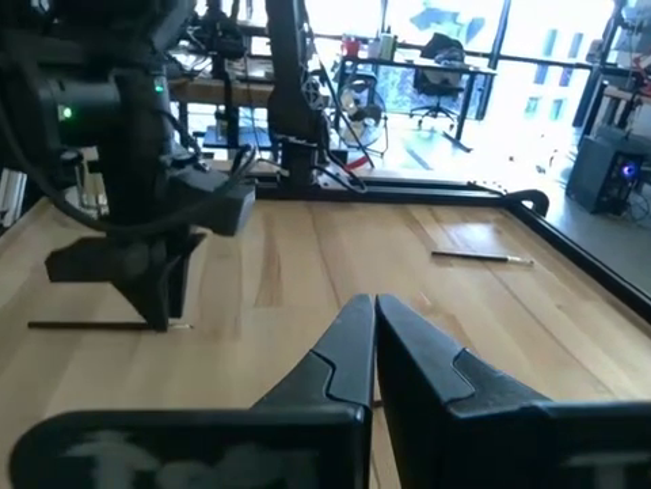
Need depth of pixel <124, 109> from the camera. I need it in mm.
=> about 299 mm
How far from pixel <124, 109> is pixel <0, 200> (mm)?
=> about 359 mm
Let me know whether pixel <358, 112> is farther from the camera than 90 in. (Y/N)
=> Y
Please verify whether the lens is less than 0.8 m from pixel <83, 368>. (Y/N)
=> Y
